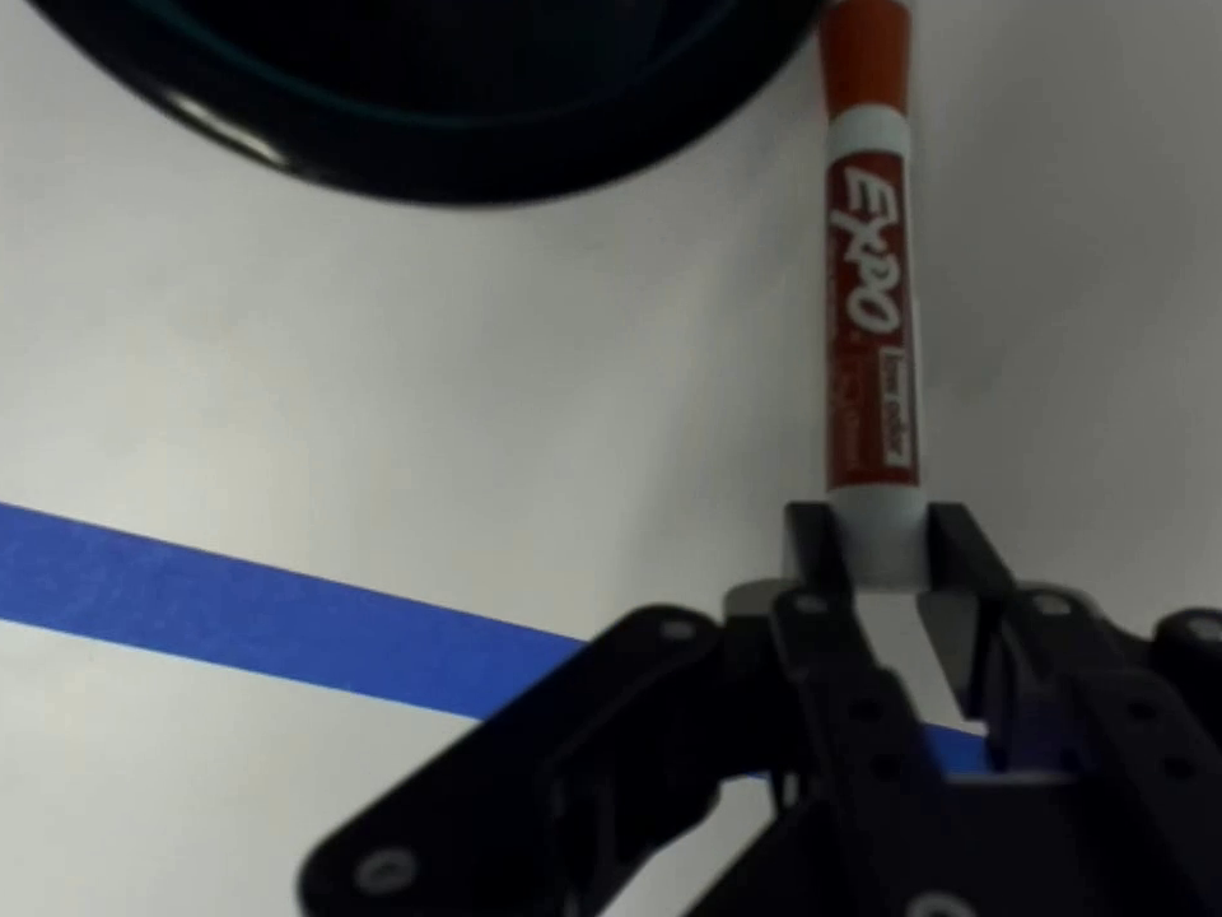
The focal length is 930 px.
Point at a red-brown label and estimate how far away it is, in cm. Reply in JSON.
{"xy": [868, 259], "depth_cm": 17.6}
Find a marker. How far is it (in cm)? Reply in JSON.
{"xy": [875, 437], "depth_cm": 16.6}
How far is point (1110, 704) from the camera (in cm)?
9.8
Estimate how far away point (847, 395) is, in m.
0.171
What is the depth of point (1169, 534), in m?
0.237
